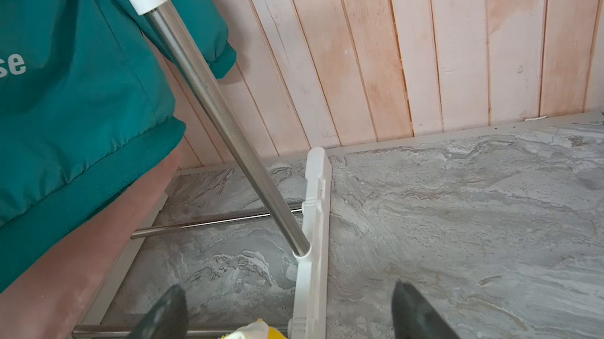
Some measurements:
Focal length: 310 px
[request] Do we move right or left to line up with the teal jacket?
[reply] Left.
